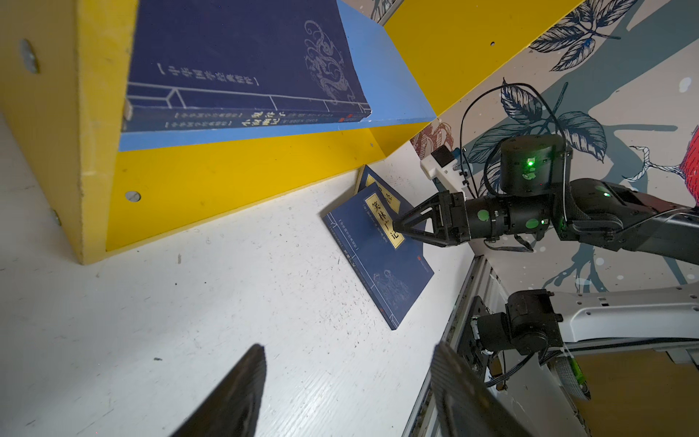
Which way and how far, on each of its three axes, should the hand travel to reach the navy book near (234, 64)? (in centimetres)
Left by 5.9 cm, up by 9.5 cm, forward by 8.9 cm.
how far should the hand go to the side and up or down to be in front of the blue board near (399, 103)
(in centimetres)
Right by 7.9 cm, up by 6.0 cm.
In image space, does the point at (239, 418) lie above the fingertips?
No.
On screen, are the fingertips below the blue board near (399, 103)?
Yes.
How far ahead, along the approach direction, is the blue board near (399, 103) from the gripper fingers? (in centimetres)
32.2 cm.
